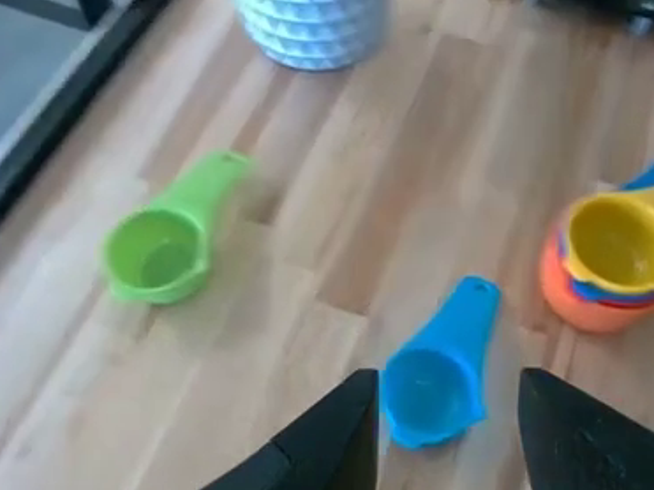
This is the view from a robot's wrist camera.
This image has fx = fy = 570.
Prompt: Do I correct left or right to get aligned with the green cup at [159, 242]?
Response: Left.

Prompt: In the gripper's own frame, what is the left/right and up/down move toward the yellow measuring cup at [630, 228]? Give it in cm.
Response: 14.3cm to the right and 3.3cm down.

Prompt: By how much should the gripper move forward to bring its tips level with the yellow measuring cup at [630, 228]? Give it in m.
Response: About 0.285m.

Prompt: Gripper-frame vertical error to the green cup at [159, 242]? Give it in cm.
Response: 4.6cm down.

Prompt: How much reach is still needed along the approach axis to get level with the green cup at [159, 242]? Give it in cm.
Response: About 29.8cm.

